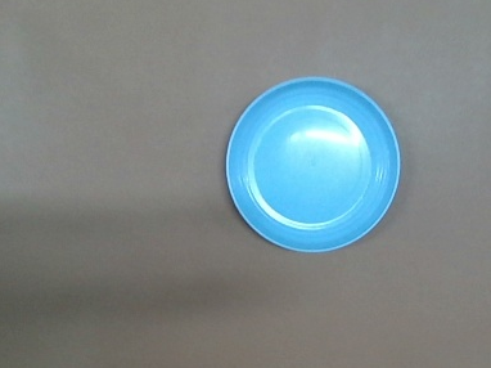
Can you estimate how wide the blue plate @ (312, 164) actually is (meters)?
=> Edge to edge, the blue plate @ (312, 164) spans 0.197 m.
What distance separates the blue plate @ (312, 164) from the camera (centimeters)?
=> The blue plate @ (312, 164) is at a depth of 58.3 cm.
